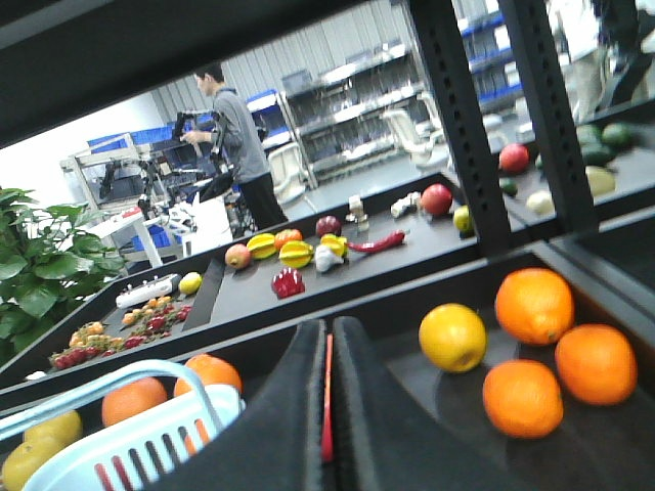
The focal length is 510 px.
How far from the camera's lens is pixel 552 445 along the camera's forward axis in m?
0.511

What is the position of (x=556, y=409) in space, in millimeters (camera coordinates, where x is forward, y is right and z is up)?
(510, 228, -179)

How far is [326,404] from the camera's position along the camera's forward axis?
10.9 centimetres

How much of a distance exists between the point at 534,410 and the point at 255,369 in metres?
0.503

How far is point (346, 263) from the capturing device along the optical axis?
134.1 centimetres

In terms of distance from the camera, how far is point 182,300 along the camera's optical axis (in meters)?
1.522

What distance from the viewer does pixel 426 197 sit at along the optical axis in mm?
1418

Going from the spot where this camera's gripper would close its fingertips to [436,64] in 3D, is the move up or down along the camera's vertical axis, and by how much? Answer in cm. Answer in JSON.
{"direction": "up", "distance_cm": 26.6}

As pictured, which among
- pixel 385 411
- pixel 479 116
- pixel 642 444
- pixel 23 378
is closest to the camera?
pixel 385 411

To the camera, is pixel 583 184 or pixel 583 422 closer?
pixel 583 422

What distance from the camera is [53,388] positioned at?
1.030 meters

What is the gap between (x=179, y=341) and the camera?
1.055 metres

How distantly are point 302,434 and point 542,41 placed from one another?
2.494 feet

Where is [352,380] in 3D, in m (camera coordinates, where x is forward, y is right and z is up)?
(0.088, 0.004, -0.026)

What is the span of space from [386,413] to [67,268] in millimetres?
2672

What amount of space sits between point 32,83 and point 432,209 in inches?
38.95

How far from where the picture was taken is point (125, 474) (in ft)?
1.749

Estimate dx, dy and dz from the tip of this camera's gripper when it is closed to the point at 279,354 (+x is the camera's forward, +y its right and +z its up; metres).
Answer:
(0.760, -0.082, -0.186)

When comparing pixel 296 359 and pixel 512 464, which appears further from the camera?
pixel 512 464

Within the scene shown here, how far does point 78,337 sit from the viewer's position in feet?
4.580

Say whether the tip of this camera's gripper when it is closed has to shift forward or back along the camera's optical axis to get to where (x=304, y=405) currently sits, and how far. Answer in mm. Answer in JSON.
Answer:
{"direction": "back", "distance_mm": 40}

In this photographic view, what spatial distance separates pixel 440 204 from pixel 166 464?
1.033 metres

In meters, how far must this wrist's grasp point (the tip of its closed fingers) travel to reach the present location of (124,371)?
0.307

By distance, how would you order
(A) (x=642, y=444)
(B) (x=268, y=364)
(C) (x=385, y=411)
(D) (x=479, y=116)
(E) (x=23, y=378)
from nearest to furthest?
(C) (x=385, y=411)
(A) (x=642, y=444)
(D) (x=479, y=116)
(B) (x=268, y=364)
(E) (x=23, y=378)

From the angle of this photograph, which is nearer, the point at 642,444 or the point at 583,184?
the point at 642,444

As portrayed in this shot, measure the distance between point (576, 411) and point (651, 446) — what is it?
78 mm

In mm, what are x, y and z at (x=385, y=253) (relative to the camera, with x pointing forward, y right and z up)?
(1280, 147, -59)
